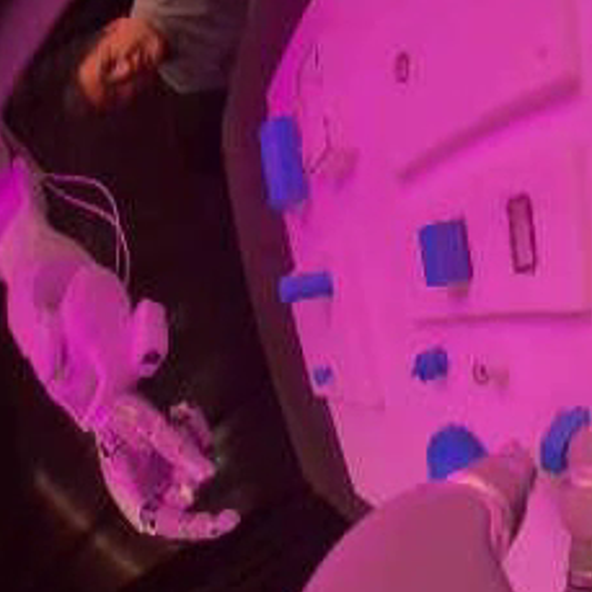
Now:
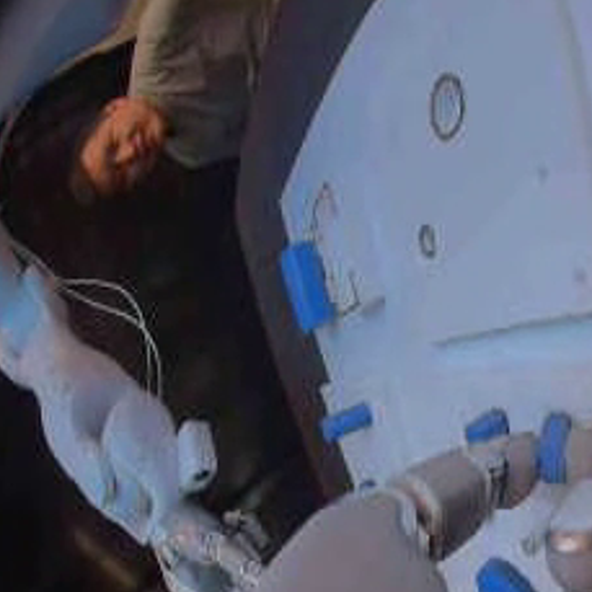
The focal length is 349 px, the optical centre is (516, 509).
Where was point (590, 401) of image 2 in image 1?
[551, 175]
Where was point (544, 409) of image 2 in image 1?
[503, 198]
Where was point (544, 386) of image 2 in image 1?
[504, 173]
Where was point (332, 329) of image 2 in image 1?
[302, 206]
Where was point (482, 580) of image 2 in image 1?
[432, 444]
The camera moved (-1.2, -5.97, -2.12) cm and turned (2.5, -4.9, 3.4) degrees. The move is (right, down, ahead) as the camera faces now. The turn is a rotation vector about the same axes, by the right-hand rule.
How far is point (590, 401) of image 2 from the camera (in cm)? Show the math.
In image 1: (551, 175)
Lens distortion: too large to triangulate
Estimated depth: about 12.7 cm
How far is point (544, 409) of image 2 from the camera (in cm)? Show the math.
In image 1: (503, 198)
Lens distortion: too large to triangulate
Estimated depth: about 14.3 cm
